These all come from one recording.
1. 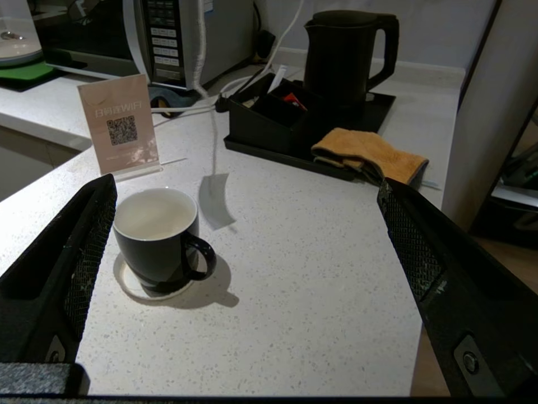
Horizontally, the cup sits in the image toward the left.
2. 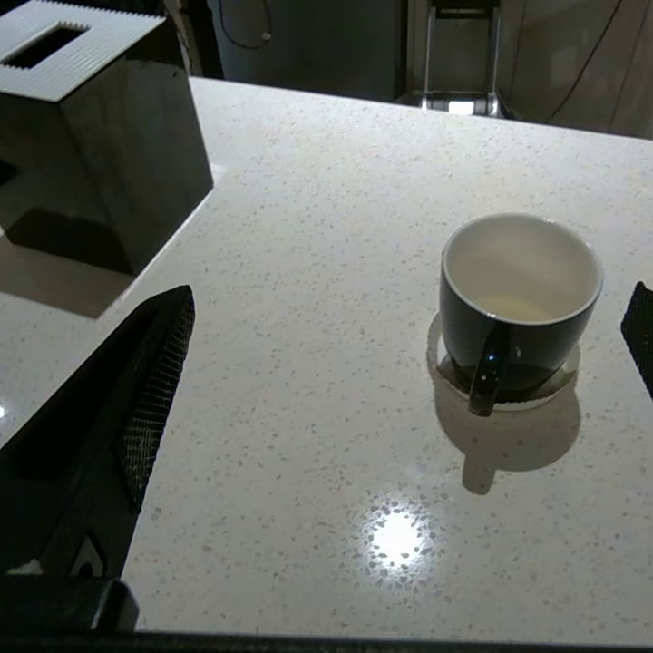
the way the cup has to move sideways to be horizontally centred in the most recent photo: left.
